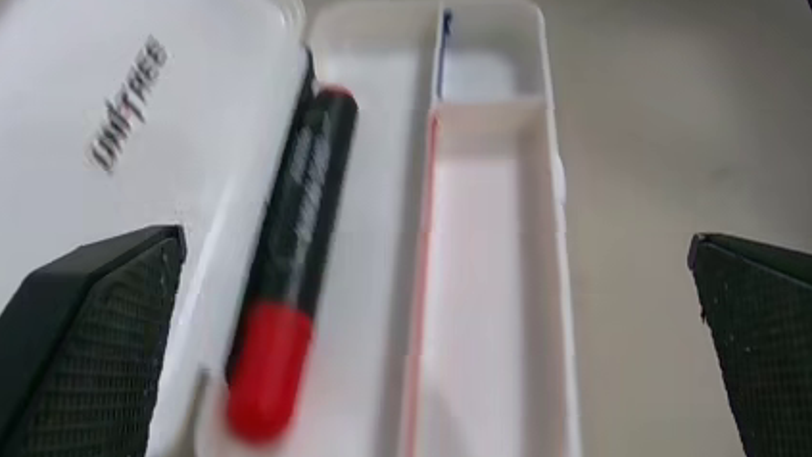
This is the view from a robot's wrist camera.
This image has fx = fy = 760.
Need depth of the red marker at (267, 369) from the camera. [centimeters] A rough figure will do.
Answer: 17
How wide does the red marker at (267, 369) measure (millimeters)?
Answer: 16
